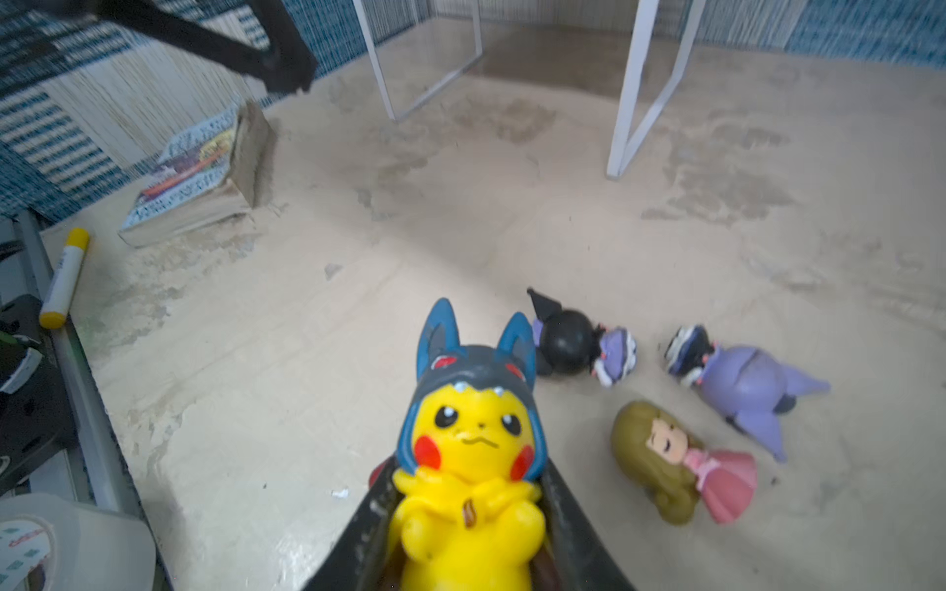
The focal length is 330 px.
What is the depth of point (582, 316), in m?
0.20
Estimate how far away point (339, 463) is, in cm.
19.7
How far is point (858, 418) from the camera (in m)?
0.17
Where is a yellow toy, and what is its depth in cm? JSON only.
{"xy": [468, 520], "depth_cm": 6.6}
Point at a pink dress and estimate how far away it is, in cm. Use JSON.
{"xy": [724, 471], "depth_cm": 14.0}
